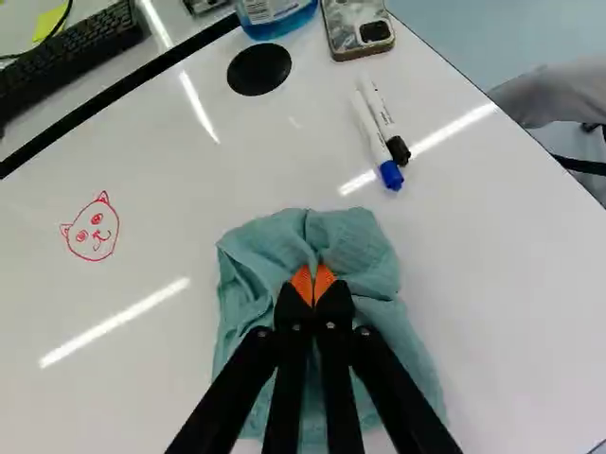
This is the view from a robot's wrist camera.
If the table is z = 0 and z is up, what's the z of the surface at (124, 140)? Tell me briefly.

Its height is 0.0 cm.

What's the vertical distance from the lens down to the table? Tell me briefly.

It's 22.3 cm up.

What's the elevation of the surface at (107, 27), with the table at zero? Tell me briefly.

It's 3.3 cm up.

